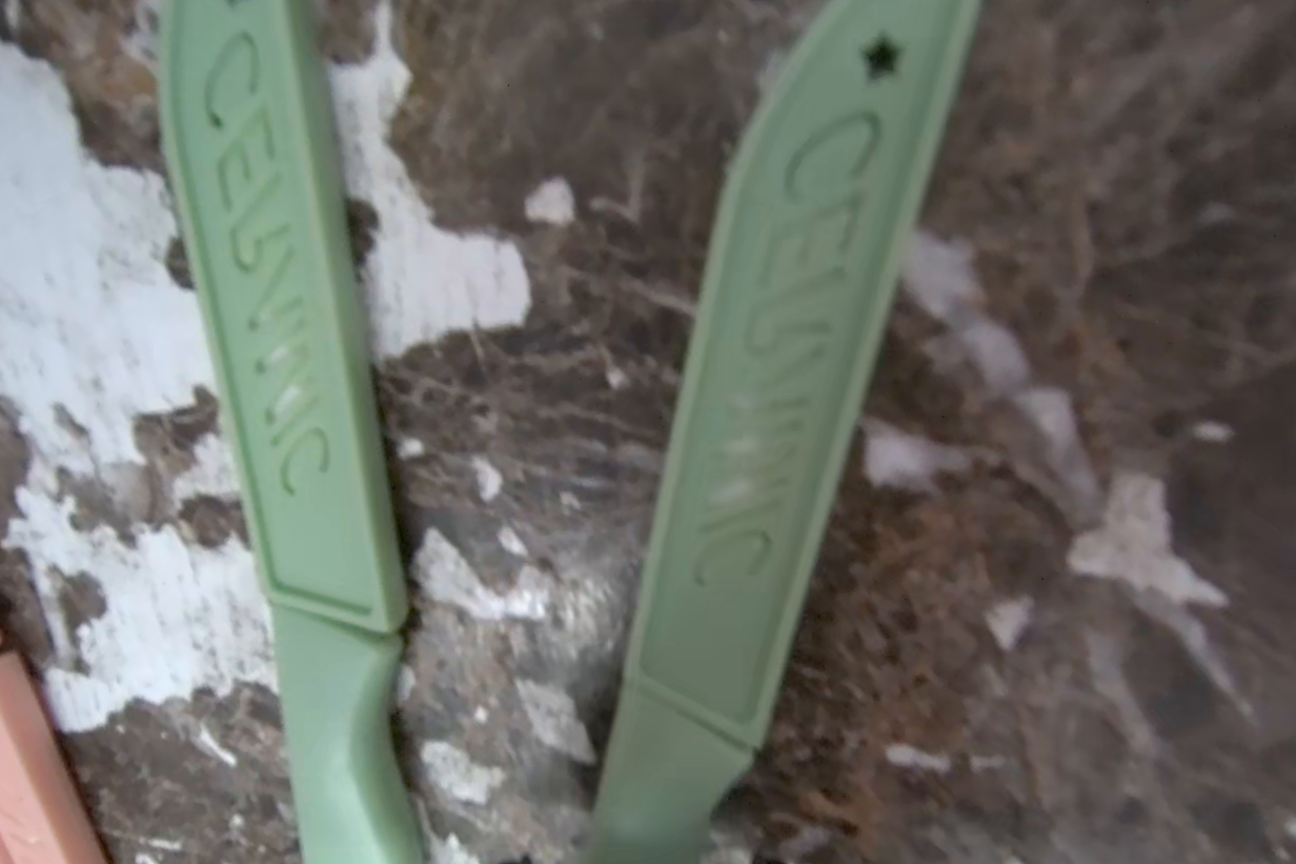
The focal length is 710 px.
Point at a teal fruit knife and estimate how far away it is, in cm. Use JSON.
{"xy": [834, 160], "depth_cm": 7.2}
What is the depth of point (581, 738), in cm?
10.5
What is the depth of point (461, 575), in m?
0.100
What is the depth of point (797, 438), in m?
0.080
